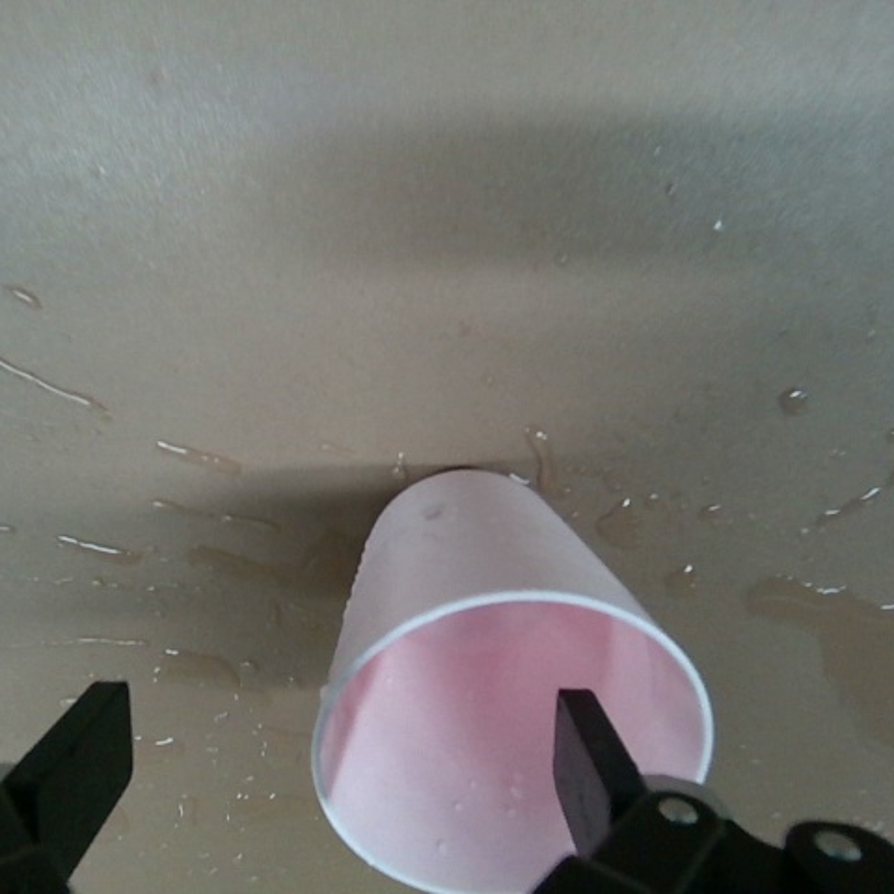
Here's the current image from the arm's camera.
Operator: What direction, left or right, puts the gripper in line with the cup?
Robot: Right.
